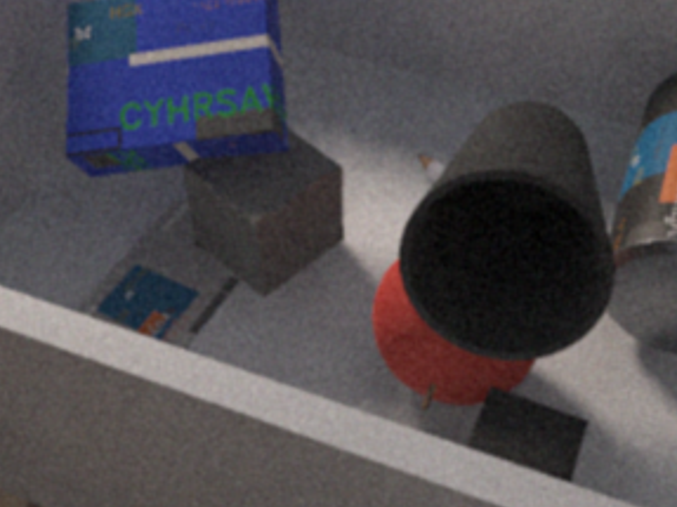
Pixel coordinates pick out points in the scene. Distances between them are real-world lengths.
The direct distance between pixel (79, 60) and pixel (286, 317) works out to 14.2 cm.
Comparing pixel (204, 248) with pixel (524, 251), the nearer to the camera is pixel (524, 251).
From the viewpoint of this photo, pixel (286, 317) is 43.6 cm away.
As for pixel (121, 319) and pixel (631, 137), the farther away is pixel (631, 137).
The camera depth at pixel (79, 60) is 42.6 cm.
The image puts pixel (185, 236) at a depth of 46.5 cm.
